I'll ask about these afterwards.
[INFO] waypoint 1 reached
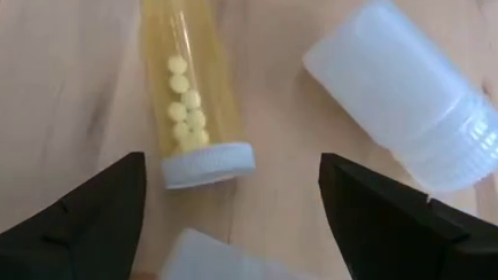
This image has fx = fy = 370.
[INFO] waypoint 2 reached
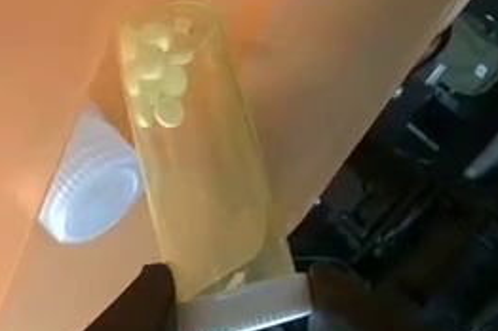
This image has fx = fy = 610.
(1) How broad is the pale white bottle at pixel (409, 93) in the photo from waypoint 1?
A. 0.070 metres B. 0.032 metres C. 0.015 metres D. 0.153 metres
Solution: B
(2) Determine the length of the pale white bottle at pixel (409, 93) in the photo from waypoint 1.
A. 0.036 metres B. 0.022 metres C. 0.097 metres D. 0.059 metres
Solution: D
